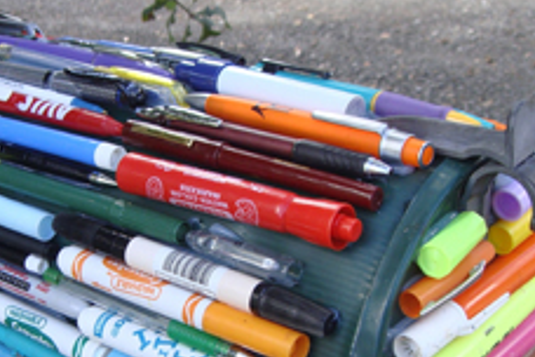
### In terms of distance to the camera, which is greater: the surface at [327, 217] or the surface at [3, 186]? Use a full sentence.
For the surface at [327, 217] versus the surface at [3, 186], the deeper object is the surface at [3, 186].

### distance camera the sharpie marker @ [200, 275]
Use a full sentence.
The sharpie marker @ [200, 275] is at a depth of 56.7 cm.

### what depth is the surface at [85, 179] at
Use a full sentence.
Seen from the camera, the surface at [85, 179] lies at a depth of 62.1 cm.

